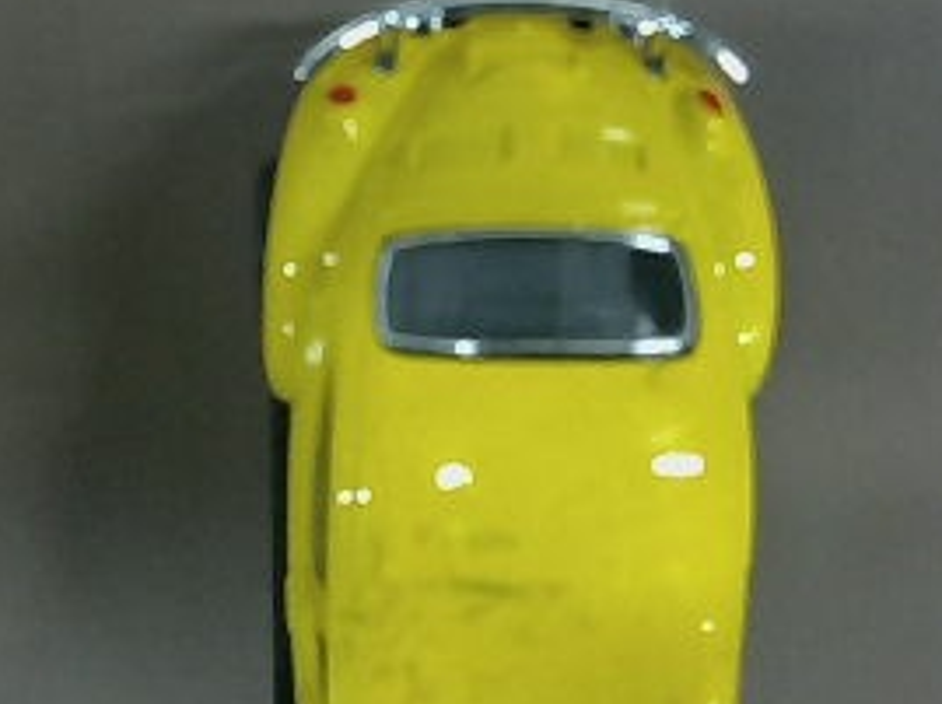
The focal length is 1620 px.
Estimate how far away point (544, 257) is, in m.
0.134
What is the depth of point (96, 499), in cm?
18.3
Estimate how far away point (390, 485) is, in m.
0.135
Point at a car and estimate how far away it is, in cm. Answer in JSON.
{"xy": [523, 225], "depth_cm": 13.4}
